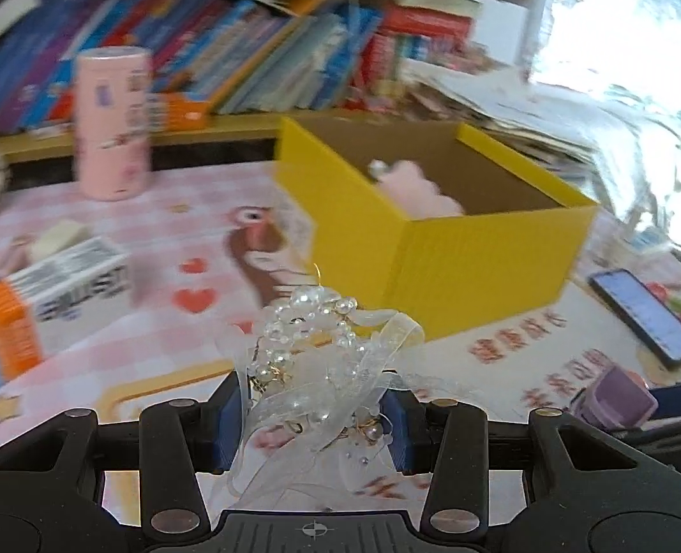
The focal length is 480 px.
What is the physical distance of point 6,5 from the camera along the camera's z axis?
1.239 ft

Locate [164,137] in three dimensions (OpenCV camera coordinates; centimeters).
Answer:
(-22.5, -17.9, 56.7)

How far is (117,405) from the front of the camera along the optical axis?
0.909 ft

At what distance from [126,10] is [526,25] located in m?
0.691

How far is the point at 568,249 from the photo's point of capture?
42.3cm

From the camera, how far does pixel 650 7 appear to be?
140.9cm

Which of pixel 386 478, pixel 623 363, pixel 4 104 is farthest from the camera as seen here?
pixel 4 104

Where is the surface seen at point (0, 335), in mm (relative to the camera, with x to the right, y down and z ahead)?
(-217, 39, 248)

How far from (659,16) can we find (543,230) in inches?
76.57

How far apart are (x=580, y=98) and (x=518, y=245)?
4.388 ft

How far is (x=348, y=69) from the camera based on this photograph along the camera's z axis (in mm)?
736

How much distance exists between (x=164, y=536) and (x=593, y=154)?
0.792m

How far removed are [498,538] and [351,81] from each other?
2.579 ft

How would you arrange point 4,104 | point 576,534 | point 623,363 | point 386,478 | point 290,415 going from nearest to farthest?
point 576,534 → point 290,415 → point 386,478 → point 623,363 → point 4,104

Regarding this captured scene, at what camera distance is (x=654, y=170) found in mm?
1449

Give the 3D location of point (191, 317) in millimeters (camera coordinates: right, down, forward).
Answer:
(-117, 32, 362)

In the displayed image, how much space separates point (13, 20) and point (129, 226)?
0.298 metres

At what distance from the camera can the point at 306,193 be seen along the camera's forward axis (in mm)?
420

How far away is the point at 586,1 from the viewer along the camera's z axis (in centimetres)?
121.6

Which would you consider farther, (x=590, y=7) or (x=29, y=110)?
(x=590, y=7)

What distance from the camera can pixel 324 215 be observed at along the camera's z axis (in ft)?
1.297

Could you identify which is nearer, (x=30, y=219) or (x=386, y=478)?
(x=386, y=478)

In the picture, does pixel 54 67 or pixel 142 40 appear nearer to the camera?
pixel 54 67
